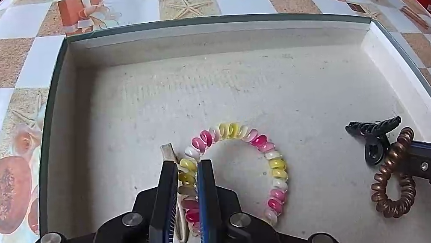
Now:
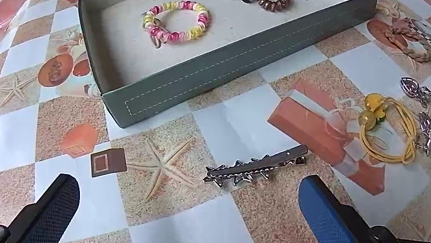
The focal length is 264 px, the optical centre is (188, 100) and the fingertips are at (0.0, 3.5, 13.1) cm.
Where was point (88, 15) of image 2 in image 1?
[74, 78]
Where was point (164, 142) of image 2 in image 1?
out of view
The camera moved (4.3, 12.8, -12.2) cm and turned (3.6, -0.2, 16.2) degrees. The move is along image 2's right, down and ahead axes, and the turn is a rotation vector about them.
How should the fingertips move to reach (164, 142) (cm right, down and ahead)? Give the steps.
Same point in image 1: out of view, so can't triangulate
Depth ≈ 17.7 cm
Right of the camera = (x − centre x) × depth / focal length = (164 − 188) × 17.7 / 264 = -1.6 cm
Down from the camera = (y − centre y) × depth / focal length = (142 − 100) × 17.7 / 264 = 2.8 cm
Offset = (right, down, depth) − fingertips = (-1.6, 2.8, 17.7) − (0.0, 3.5, 13.1) = (-1.6, -0.7, 4.6) cm
Between the fingers? no
